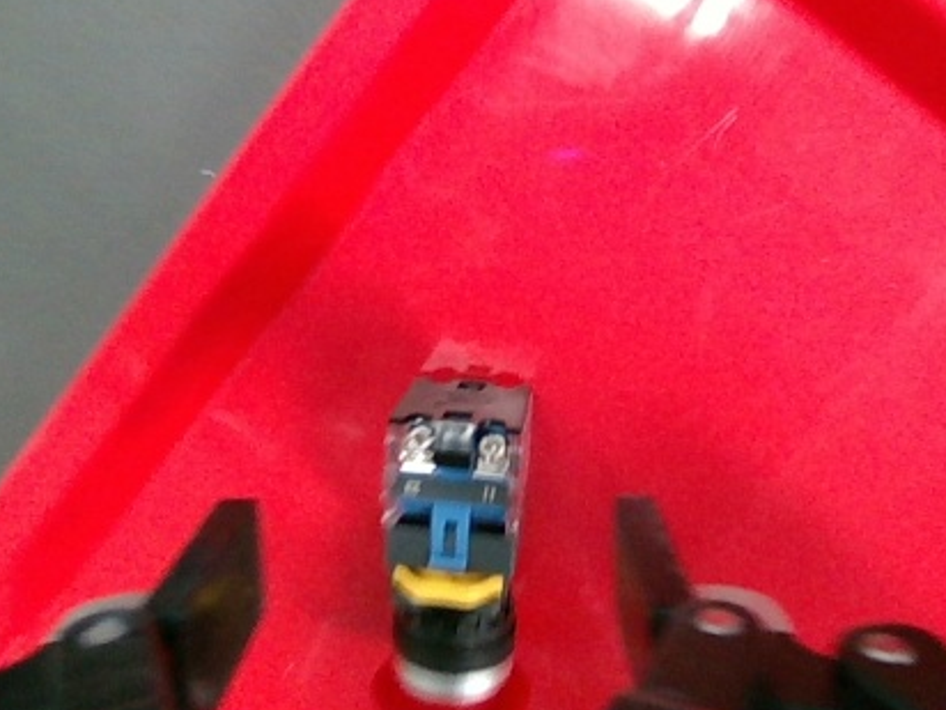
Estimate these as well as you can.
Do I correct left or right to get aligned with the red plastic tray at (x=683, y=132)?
Right
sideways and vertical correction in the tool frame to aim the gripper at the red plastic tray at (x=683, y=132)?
Right by 6 centimeters, up by 8 centimeters
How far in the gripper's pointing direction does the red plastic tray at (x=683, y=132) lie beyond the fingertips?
5 centimeters
